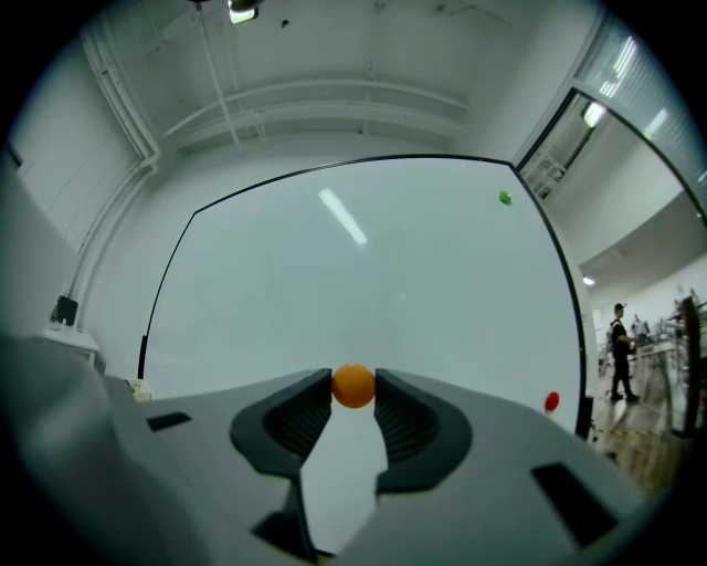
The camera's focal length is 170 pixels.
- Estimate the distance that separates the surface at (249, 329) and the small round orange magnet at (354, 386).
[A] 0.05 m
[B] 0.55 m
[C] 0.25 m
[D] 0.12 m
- [C] 0.25 m
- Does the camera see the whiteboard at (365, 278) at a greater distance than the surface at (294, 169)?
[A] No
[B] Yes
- [A] No
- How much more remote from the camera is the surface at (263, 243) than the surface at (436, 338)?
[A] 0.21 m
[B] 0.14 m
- [B] 0.14 m
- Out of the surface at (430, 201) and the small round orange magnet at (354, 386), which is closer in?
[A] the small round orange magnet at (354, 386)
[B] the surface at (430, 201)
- [A] the small round orange magnet at (354, 386)
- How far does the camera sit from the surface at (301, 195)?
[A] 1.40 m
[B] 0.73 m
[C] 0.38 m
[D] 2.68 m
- [C] 0.38 m
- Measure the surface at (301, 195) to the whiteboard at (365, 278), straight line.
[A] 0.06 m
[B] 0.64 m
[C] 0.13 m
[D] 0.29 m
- [D] 0.29 m
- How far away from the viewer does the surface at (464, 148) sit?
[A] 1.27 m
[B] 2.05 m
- [A] 1.27 m
